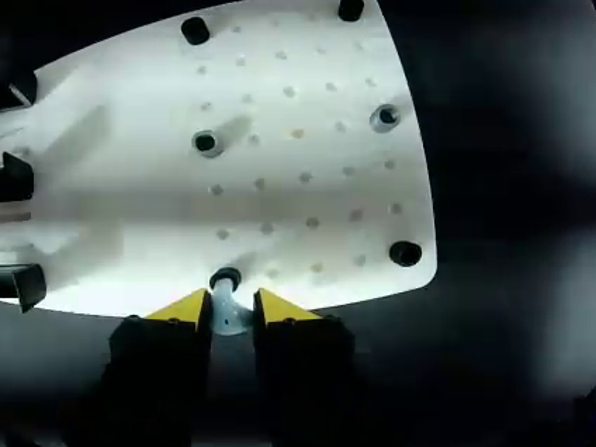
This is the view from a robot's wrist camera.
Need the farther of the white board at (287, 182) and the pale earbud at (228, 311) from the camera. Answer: the white board
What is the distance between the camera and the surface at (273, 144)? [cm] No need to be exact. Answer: 13 centimeters
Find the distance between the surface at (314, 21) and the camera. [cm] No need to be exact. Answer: 13 centimeters
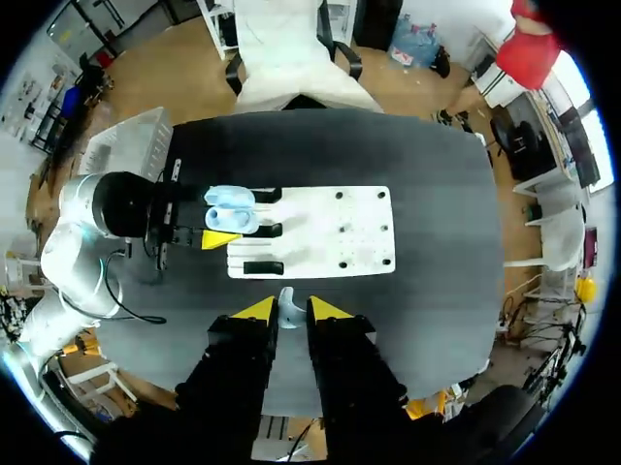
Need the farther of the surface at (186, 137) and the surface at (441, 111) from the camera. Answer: the surface at (441, 111)
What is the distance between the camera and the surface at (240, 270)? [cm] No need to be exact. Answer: 34 centimeters
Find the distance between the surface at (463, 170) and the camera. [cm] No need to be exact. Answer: 37 centimeters
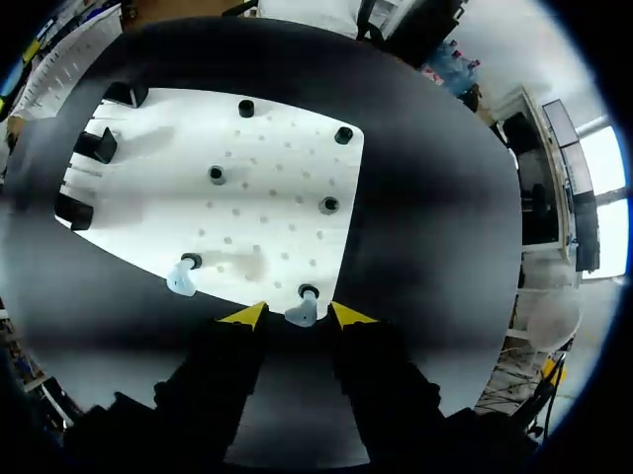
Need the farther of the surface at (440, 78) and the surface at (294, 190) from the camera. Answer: the surface at (440, 78)
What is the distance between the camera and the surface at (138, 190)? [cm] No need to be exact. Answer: 12 centimeters
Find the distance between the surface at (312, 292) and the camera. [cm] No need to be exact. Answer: 13 centimeters
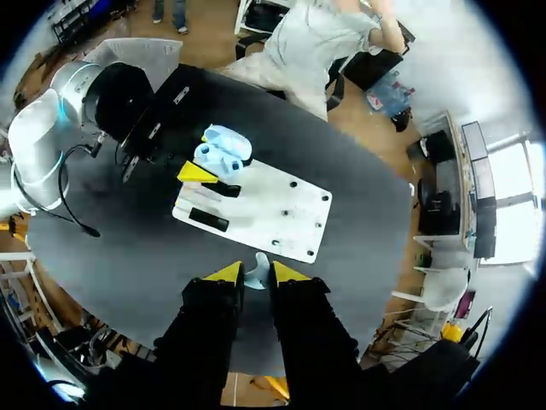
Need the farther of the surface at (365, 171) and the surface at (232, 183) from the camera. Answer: the surface at (365, 171)
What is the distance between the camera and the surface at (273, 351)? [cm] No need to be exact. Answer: 31 centimeters
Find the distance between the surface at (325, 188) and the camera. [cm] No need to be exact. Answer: 39 centimeters
